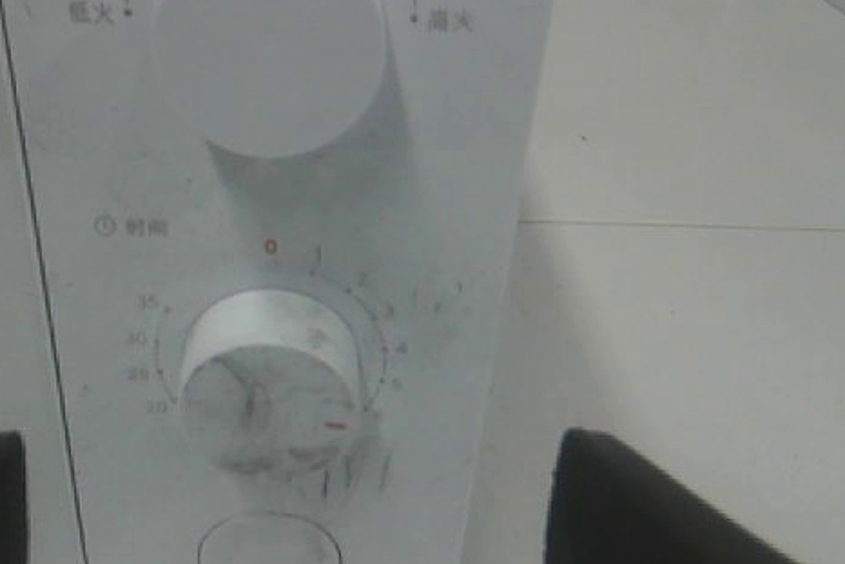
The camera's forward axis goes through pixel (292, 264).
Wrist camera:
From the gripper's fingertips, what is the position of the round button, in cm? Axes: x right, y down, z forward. (-0.5, 4.3, 10.5)
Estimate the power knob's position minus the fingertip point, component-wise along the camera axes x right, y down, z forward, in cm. (-0.2, -6.5, 1.8)
